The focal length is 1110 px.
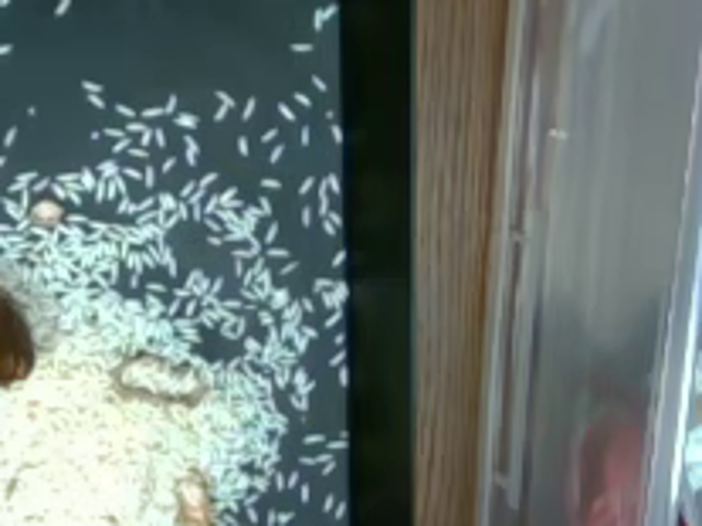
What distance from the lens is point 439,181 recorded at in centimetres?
35.8

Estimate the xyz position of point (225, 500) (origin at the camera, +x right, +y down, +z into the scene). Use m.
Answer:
(-0.043, 0.080, 0.369)

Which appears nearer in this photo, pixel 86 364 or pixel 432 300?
pixel 86 364

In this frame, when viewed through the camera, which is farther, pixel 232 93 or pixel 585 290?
pixel 585 290

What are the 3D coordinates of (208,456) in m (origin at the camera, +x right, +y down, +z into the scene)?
(-0.047, 0.064, 0.363)

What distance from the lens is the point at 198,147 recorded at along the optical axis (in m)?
0.333

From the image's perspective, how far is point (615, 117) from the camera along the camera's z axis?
13.89 inches

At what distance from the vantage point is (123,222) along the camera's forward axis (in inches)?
13.10

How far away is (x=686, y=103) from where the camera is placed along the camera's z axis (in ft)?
0.882

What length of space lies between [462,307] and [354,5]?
104 mm

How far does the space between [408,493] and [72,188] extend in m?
0.154

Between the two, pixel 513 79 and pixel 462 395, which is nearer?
pixel 513 79

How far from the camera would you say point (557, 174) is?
363mm

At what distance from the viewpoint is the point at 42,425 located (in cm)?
34.4

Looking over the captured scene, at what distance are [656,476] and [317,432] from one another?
12.0 cm

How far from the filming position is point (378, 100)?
13.49 inches

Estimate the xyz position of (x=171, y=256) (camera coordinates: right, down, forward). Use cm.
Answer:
(-5.6, -0.2, 34.0)

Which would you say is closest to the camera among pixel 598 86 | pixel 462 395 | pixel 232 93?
pixel 232 93

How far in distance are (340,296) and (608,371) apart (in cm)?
8.3

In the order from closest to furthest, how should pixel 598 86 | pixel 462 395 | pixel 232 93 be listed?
pixel 232 93
pixel 598 86
pixel 462 395

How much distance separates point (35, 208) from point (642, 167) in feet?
0.577

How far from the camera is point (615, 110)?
353 mm

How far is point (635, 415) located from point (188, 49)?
0.168 m
